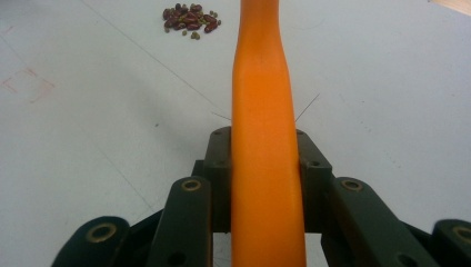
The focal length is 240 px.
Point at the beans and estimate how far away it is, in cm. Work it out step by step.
Location: (190, 18)
Endpoints: (162, 12), (216, 27)
Span in the image = √((216 − 162)² + (27 − 12)²) = 56 px
Physical span ≈ 6.5 cm
Depth = focal length × physical span / span in the image = 240 × 6.5 / 56 = 27.9 cm
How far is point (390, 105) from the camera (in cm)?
21.7
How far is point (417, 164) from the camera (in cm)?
18.8
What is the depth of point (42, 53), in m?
0.239
